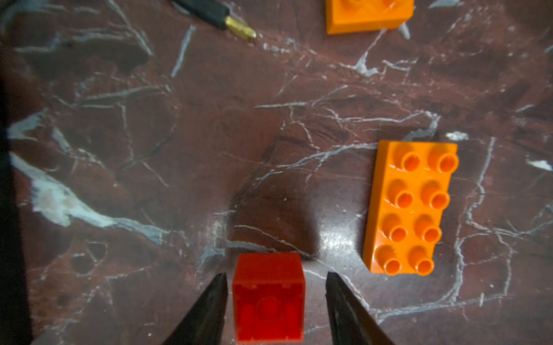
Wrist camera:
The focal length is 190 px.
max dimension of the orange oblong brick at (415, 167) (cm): 6.3
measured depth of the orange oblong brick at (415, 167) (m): 0.085
